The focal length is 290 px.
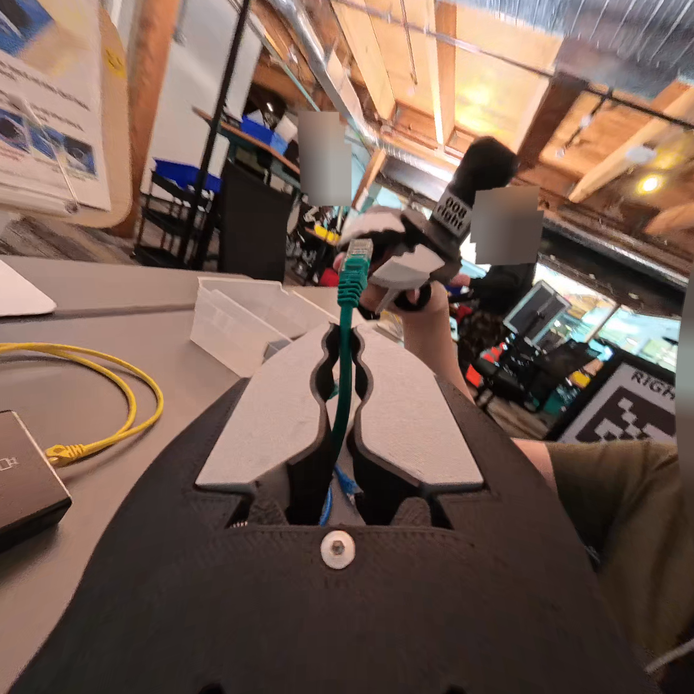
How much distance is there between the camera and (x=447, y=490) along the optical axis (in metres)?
0.06

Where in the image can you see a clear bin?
(240, 319)

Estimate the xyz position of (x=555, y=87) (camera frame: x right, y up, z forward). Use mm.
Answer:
(2442, 3034, 3407)

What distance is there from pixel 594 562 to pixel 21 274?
843 millimetres

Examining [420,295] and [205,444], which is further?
[420,295]

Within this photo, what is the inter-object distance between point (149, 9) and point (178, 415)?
10.400ft

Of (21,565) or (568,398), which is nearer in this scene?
(21,565)

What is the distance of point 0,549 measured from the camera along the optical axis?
16.9cm

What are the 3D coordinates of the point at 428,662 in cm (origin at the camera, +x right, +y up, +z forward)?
(1.1, -4.2, 3.9)

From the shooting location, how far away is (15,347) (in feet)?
0.92

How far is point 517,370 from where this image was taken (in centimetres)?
276.8

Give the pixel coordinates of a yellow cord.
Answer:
(131,394)

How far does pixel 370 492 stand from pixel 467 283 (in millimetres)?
2347

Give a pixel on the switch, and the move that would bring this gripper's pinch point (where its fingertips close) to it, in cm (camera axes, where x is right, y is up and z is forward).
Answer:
[22,477], offset (-20.2, -9.0, 3.8)

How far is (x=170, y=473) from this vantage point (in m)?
0.07

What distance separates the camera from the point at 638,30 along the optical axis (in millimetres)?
1599

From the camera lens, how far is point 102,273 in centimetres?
50.9

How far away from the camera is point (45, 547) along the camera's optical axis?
18.4 cm

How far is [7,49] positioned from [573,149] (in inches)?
238.35

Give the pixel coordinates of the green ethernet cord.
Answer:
(345, 375)

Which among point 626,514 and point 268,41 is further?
point 268,41
